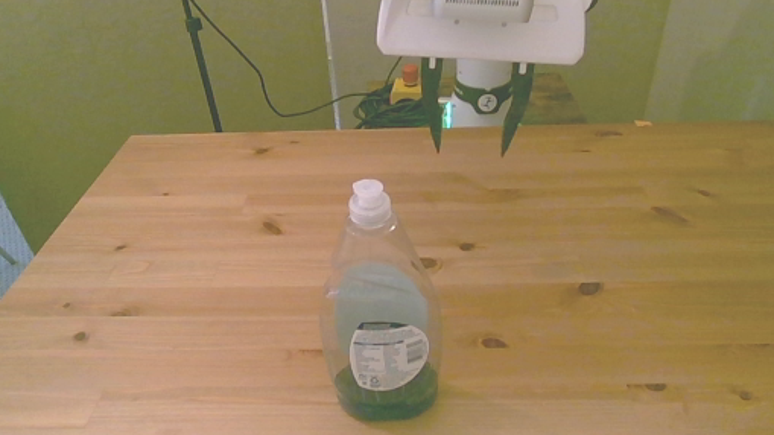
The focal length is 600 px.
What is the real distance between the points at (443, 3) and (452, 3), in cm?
0.9
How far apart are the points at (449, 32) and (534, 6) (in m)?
0.082
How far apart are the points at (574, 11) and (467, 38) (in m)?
0.100
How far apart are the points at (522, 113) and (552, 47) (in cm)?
7.0
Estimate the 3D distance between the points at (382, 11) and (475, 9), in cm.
8.9
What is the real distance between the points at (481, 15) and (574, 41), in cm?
9.0
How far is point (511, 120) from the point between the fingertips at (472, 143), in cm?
4.9
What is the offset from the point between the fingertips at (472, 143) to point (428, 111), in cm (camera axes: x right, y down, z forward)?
-4.7, -3.2, -1.6
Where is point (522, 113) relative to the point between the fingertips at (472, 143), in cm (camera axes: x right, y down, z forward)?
4.6, -2.9, -2.9
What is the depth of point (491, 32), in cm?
56.7
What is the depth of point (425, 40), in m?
0.579
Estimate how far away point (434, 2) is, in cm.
56.9
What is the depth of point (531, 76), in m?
0.582
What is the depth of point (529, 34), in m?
0.563
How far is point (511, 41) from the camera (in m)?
0.567
